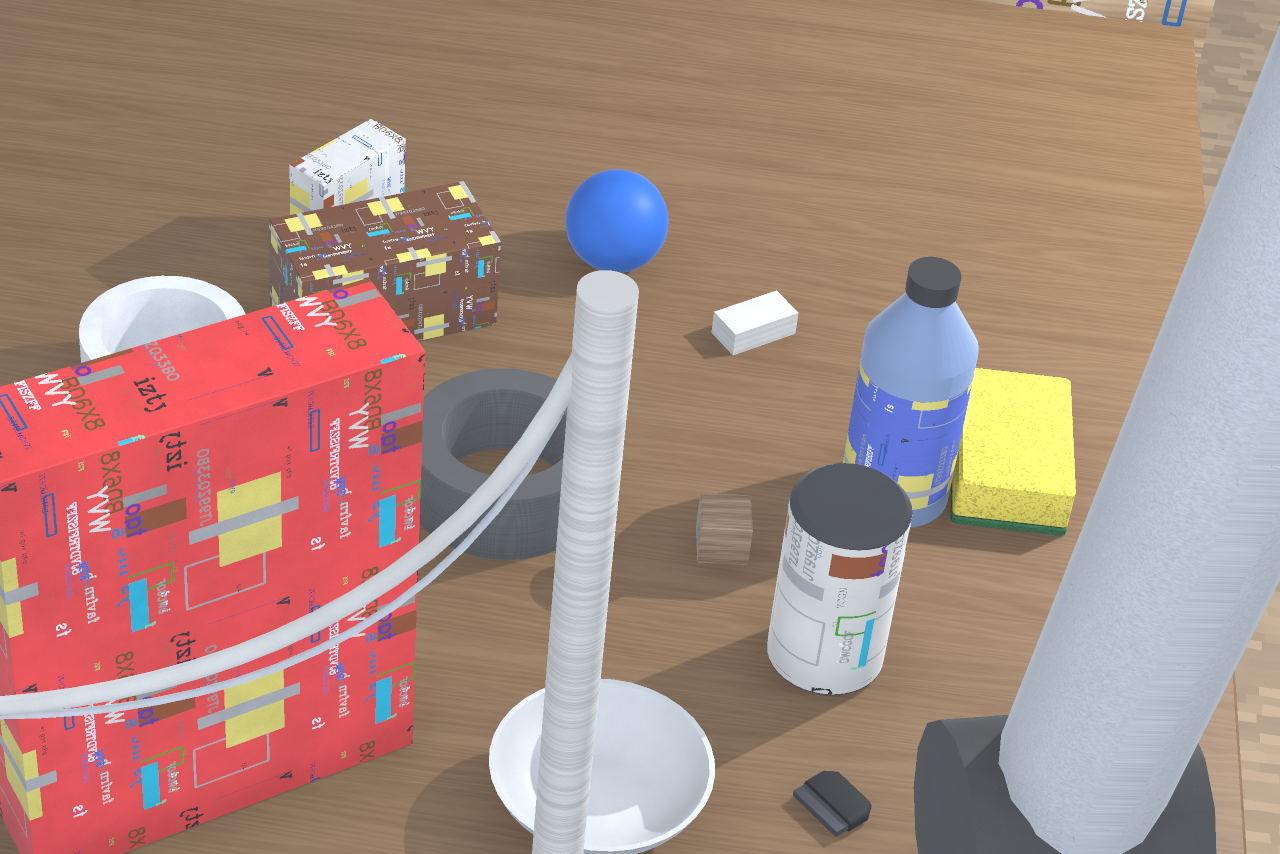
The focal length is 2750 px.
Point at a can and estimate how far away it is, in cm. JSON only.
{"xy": [838, 578], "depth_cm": 146.2}
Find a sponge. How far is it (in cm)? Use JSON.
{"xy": [1016, 454], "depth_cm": 163.5}
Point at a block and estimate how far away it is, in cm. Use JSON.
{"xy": [754, 322], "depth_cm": 173.7}
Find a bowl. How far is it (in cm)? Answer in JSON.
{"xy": [629, 772], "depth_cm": 147.0}
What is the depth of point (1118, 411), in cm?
172.7
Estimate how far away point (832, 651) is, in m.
1.499
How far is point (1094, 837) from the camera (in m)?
1.232
